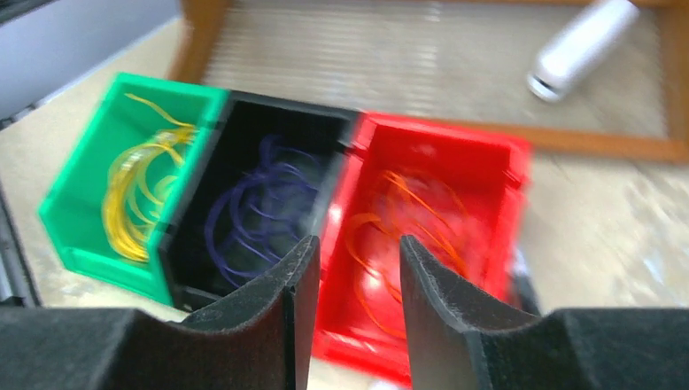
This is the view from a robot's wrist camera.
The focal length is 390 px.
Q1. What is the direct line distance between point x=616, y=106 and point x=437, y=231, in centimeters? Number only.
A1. 21.2

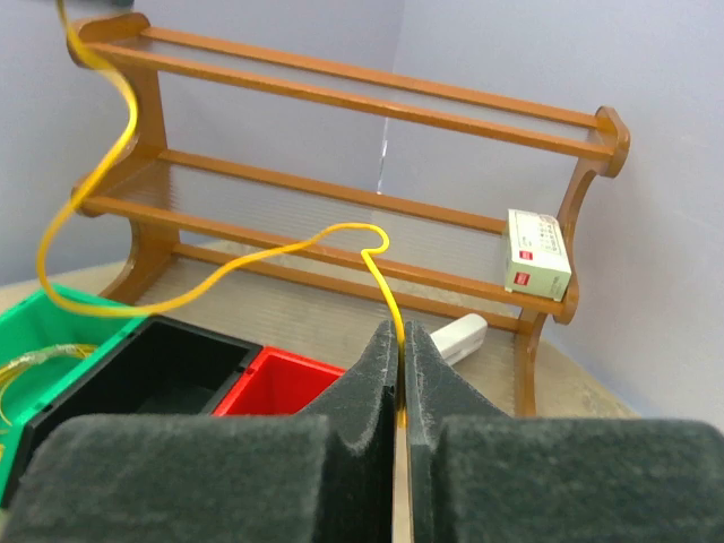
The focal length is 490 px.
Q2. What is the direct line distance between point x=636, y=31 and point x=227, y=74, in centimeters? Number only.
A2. 38.6

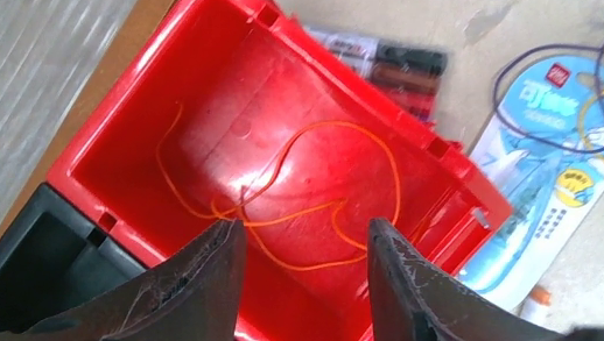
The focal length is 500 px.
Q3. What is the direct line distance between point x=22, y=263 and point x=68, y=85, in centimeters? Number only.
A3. 11.6

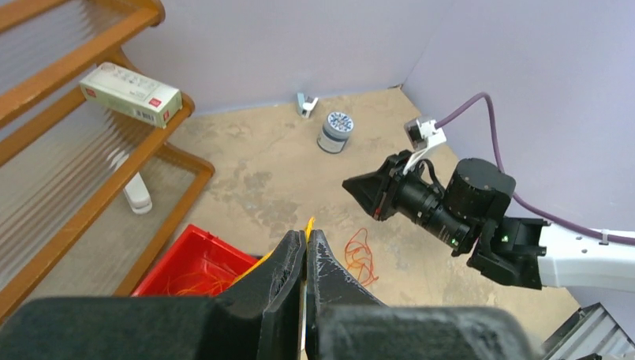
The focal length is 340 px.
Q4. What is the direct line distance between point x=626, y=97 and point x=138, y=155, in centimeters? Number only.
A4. 81.3

